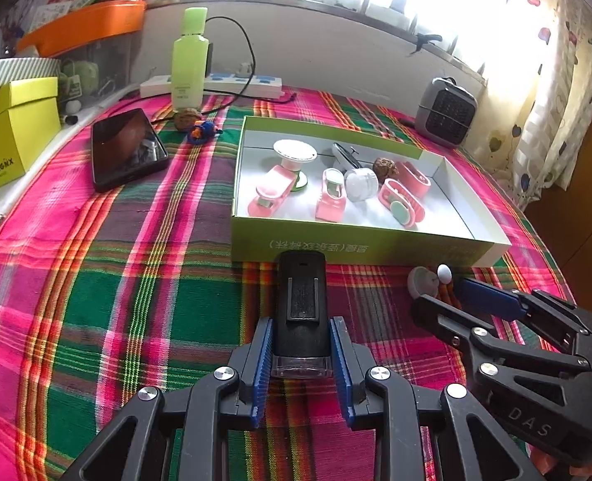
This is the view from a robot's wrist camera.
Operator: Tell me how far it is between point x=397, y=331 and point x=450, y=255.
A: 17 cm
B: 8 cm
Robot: B: 8 cm
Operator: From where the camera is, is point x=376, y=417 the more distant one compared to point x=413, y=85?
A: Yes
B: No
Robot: B: No
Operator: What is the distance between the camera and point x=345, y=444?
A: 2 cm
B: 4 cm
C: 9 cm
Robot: C: 9 cm
